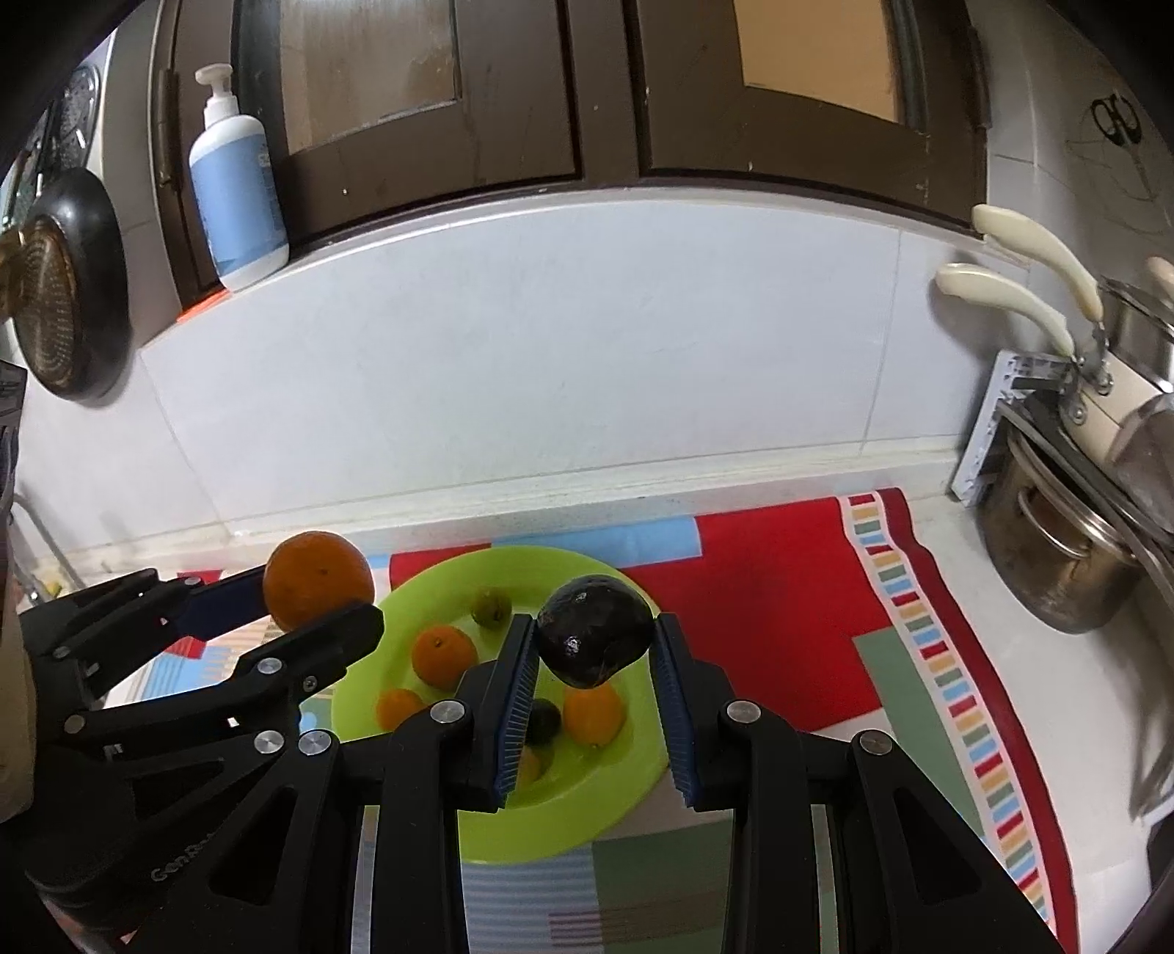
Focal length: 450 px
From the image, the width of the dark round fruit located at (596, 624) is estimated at 3 cm.
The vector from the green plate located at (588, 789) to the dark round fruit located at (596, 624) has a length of 14 cm.
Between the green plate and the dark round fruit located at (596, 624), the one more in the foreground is the dark round fruit.
